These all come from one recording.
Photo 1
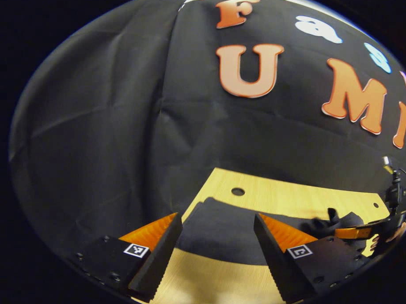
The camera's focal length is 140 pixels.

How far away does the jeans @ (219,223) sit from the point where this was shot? approximately 36.2 centimeters
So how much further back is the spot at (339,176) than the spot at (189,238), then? approximately 15.9 centimeters
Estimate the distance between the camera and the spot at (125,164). approximately 58.4 centimeters
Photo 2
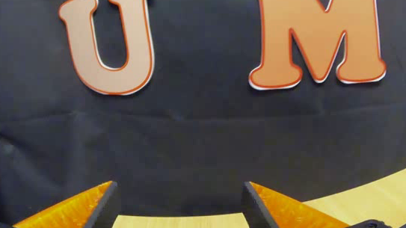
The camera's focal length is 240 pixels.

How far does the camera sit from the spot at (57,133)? approximately 57.1 centimeters
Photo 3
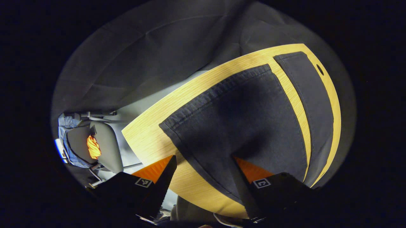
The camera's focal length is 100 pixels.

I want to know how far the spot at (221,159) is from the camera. approximately 14.9 centimeters
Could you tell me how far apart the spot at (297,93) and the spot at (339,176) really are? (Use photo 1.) approximately 53.7 centimeters
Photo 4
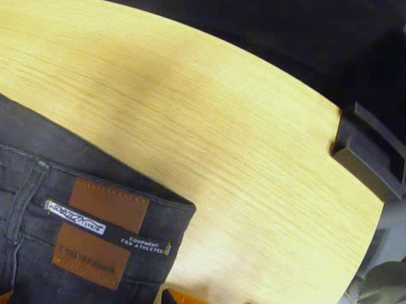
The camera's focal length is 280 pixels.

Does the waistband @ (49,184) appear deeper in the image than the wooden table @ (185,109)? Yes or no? no
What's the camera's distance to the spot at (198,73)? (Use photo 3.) approximately 83.6 centimeters
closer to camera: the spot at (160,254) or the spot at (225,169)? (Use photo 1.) the spot at (160,254)
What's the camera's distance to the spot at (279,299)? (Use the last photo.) approximately 15.7 centimeters
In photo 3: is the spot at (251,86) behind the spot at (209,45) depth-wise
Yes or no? no
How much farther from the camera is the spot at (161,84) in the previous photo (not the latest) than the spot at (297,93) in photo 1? 29.2 centimeters
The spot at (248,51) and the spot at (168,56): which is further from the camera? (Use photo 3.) the spot at (248,51)
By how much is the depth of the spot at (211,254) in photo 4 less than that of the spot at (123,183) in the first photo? 42.2 centimeters
